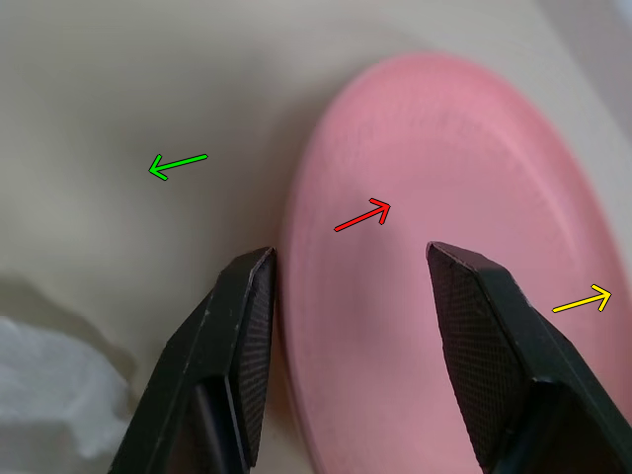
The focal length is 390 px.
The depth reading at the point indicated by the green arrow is 0.106 metres.
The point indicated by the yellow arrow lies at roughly 0.213 metres from the camera.
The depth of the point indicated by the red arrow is 0.145 metres.
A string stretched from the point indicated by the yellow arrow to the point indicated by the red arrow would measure 0.158 metres.
